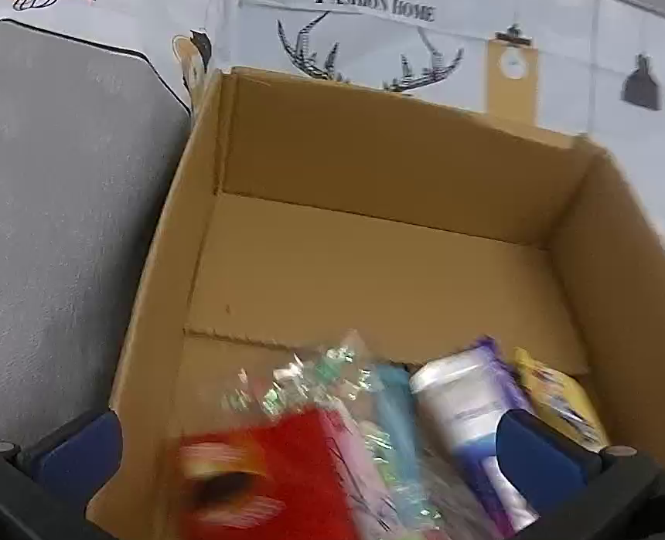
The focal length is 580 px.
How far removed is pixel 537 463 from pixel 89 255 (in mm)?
181

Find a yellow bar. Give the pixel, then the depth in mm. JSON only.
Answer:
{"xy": [556, 405], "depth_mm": 305}

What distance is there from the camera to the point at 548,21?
1.855 ft

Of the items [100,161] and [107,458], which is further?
[100,161]

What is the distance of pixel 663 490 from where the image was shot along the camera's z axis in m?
0.080

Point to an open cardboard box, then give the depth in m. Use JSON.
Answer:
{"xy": [390, 262], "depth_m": 0.398}

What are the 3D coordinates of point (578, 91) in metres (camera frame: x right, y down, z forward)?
(0.273, -0.198, 0.578)

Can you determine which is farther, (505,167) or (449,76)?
(449,76)

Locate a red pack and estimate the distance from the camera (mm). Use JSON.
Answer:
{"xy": [274, 487], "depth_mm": 236}

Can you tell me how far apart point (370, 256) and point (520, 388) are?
5.57 inches

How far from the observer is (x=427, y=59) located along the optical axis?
56.2 cm

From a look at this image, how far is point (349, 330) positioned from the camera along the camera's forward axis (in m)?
0.348

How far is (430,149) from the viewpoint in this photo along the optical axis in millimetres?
390

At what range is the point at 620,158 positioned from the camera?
0.587 meters

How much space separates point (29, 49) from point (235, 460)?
24.1cm

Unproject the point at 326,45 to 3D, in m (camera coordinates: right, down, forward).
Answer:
(-0.005, -0.225, 0.548)

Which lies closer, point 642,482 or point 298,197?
point 642,482

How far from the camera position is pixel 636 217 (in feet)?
1.136

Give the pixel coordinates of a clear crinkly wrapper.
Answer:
(328, 378)

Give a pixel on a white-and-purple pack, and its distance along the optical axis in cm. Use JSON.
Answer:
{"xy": [471, 415], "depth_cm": 29.2}

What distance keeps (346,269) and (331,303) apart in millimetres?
34

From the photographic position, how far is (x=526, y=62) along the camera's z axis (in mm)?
572
